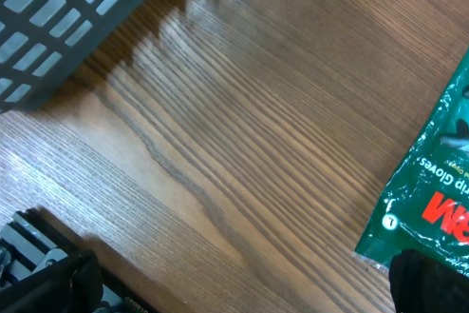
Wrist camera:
Query: From the wrist camera, does the packet show up left or right of the gripper?
A: right
B: left
Result: A
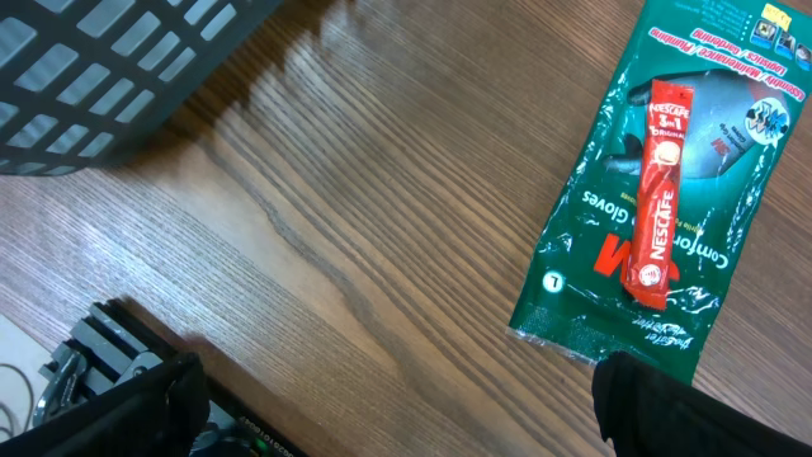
Query: From the wrist camera, does the packet at [720, 46] show up left or right of the gripper?
A: right
B: left
Result: A
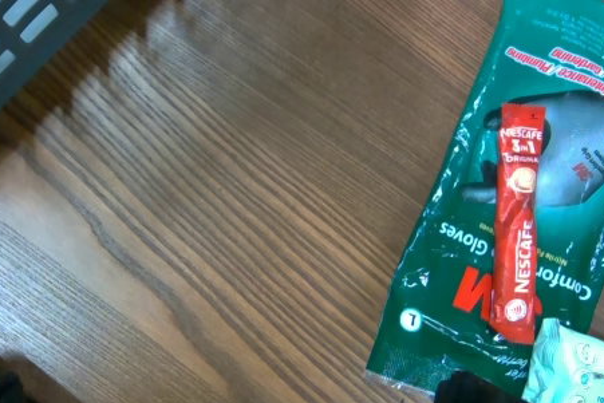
Query: From the wrist camera, does the pale tissue pack show up left or right of the gripper?
A: right
B: left
Result: A
